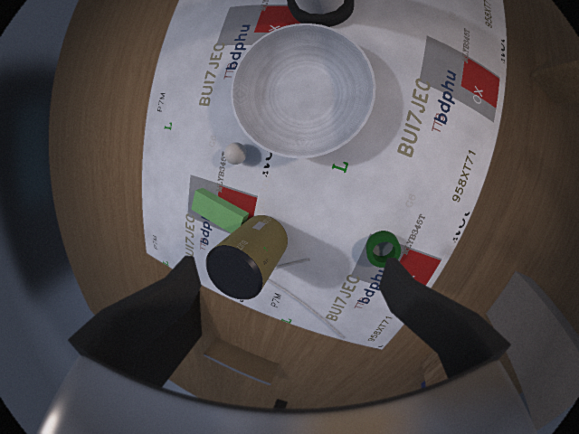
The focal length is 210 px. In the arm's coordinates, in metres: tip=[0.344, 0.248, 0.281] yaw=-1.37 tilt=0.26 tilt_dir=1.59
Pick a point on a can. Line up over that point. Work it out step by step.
Can: at (247, 257)
Going straight down, the gripper lands at: (329, 185)
Offset right in the picture ≈ -0.070 m
Offset up in the picture ≈ -0.057 m
Picture right, in the arm's axes = (cos(yaw), sin(yaw)) = (cos(-1.37), sin(-1.37)) = (0.199, -0.980)
Picture up, in the arm's axes = (-sin(yaw), cos(yaw)) = (0.980, 0.199)
Move = offset right × picture right + offset up × picture up = -0.070 × (0.199, -0.980) + (-0.057) × (0.980, 0.199) = (-0.070, 0.057) m
Target = tip + move = (0.344, 0.248) + (-0.070, 0.057) = (0.274, 0.305) m
Distance to move = √((-0.070)² + 0.057²) = 0.090 m
Lined up to begin with (within 0.02 m)? 0.090 ≥ 0.02, so no
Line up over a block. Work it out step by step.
Block: at (218, 210)
Going straight down, the gripper lands at: (329, 185)
Offset right in the picture ≈ -0.161 m
Offset up in the picture ≈ -0.042 m
Picture right, in the arm's axes = (cos(yaw), sin(yaw)) = (cos(-1.37), sin(-1.37)) = (0.199, -0.980)
Picture up, in the arm's axes = (-sin(yaw), cos(yaw)) = (0.980, 0.199)
Move = offset right × picture right + offset up × picture up = -0.161 × (0.199, -0.980) + (-0.042) × (0.980, 0.199) = (-0.073, 0.149) m
Target = tip + move = (0.344, 0.248) + (-0.073, 0.149) = (0.271, 0.397) m
Distance to move = √((-0.073)² + 0.149²) = 0.166 m
Lined up to begin with (within 0.02 m)? 0.166 ≥ 0.02, so no
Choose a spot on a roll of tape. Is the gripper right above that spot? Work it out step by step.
Roll of tape: at (378, 239)
Going straight down, the gripper lands at: (329, 185)
Offset right in the picture ≈ 0.071 m
Offset up in the picture ≈ -0.060 m
Picture right, in the arm's axes = (cos(yaw), sin(yaw)) = (cos(-1.37), sin(-1.37)) = (0.199, -0.980)
Picture up, in the arm's axes = (-sin(yaw), cos(yaw)) = (0.980, 0.199)
Move = offset right × picture right + offset up × picture up = 0.071 × (0.199, -0.980) + (-0.060) × (0.980, 0.199) = (-0.045, -0.082) m
Target = tip + move = (0.344, 0.248) + (-0.045, -0.082) = (0.299, 0.166) m
Distance to move = √((-0.045)² + (-0.082)²) = 0.094 m
Lined up (within 0.02 m)? 0.094 ≥ 0.02, so no
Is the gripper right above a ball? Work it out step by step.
Ball: at (235, 153)
Going straight down, the gripper lands at: (329, 185)
Offset right in the picture ≈ -0.120 m
Offset up in the picture ≈ 0.043 m
Picture right, in the arm's axes = (cos(yaw), sin(yaw)) = (cos(-1.37), sin(-1.37)) = (0.199, -0.980)
Picture up, in the arm's axes = (-sin(yaw), cos(yaw)) = (0.980, 0.199)
Move = offset right × picture right + offset up × picture up = -0.120 × (0.199, -0.980) + 0.043 × (0.980, 0.199) = (0.018, 0.126) m
Target = tip + move = (0.344, 0.248) + (0.018, 0.126) = (0.362, 0.374) m
Distance to move = √(0.018² + 0.126²) = 0.127 m
Lined up (within 0.02 m)? 0.127 ≥ 0.02, so no
